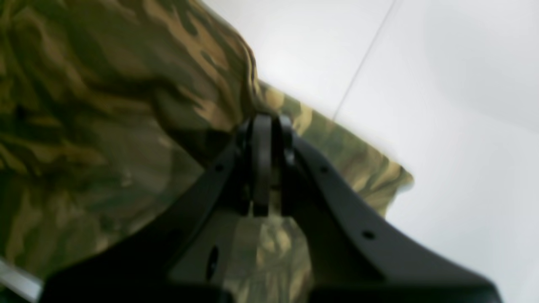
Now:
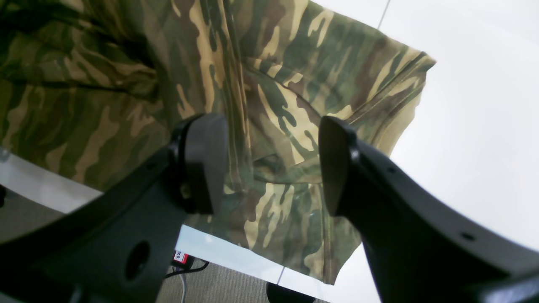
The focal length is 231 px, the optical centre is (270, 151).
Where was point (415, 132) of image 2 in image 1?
hidden
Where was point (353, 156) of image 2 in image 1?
on the gripper
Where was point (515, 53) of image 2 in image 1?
[499, 133]
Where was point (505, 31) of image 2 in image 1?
[495, 109]
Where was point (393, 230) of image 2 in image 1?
on the gripper
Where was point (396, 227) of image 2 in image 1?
on the gripper
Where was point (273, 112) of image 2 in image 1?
hidden
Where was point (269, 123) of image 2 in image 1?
hidden
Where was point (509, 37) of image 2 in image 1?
[498, 116]
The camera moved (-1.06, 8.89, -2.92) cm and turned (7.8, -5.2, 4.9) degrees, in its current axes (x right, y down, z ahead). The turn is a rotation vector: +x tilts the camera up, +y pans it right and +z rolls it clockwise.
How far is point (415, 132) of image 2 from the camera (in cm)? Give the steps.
Match in image 1: hidden, so can't triangulate
Estimated depth ≈ 22.2 cm
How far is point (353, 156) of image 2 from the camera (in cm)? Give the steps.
Match in image 1: it moves with the camera, so can't triangulate
Estimated depth ≈ 8.1 cm
